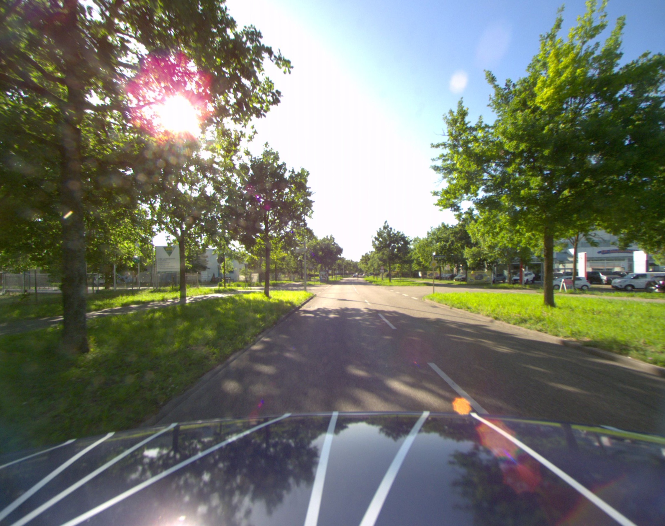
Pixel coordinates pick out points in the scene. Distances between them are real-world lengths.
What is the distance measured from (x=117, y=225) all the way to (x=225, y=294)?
26.5 feet

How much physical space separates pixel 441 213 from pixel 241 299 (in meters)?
12.1

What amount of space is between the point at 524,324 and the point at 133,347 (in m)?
10.2

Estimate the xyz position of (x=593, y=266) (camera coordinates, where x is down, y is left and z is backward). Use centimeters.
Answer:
(53, -4024, -4081)

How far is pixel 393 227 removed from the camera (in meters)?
48.7

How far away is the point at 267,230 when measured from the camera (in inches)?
641

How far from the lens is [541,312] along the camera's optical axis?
33.0 feet

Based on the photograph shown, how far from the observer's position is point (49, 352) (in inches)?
181

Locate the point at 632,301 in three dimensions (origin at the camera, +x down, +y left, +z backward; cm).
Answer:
(185, -1452, -1271)

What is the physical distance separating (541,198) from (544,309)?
453 cm

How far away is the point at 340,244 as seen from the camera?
70848mm

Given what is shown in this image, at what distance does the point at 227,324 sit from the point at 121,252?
1583cm

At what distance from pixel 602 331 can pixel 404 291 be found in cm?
1859

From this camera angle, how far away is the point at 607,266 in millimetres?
40286

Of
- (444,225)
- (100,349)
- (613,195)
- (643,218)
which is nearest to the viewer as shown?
(100,349)

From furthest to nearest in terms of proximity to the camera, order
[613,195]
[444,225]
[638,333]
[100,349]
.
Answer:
[444,225]
[613,195]
[638,333]
[100,349]

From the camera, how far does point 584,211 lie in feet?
25.0

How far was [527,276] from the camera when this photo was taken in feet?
127

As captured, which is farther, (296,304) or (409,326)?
(296,304)

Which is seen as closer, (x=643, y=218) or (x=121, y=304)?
(x=643, y=218)

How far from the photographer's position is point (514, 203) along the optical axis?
877 cm

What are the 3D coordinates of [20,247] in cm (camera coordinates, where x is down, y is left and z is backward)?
(-84, 1824, -1604)
